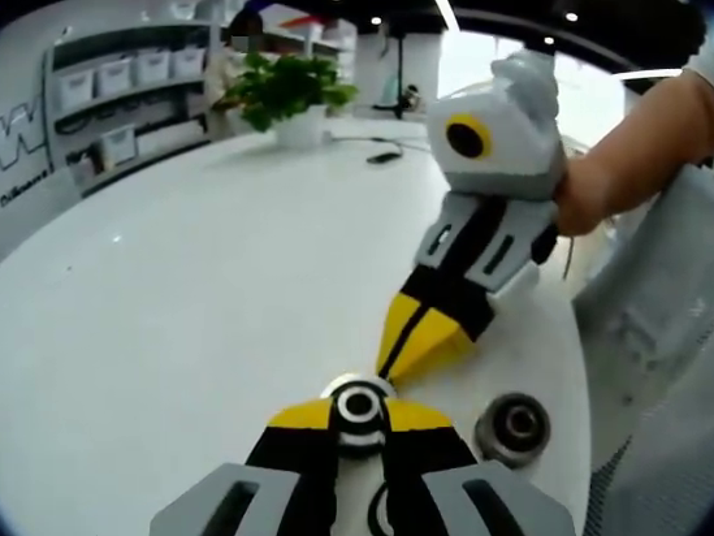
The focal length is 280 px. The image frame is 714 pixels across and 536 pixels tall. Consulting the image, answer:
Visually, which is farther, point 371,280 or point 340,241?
point 340,241

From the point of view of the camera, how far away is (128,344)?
0.522 ft

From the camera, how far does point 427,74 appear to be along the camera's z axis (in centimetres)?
366.3

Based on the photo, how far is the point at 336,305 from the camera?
0.208 m

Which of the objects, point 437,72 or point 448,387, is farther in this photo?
point 437,72

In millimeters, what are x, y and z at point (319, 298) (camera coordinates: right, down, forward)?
(-29, 24, 214)

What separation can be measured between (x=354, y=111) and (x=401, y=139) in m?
3.361

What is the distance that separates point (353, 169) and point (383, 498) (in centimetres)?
52.6

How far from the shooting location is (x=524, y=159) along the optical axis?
113mm

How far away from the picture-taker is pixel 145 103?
1.497 metres

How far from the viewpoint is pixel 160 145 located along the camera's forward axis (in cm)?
171.6

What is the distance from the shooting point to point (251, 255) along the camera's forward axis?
0.263 metres

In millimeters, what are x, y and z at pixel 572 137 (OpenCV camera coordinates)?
(3659, -2237, 3235)

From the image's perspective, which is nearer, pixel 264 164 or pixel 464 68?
pixel 264 164

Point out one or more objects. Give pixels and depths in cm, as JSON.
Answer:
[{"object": "small metal wheel", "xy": [359, 403], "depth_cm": 11.9}]

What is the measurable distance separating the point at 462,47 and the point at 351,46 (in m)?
1.873

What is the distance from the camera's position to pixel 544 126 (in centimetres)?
10.9
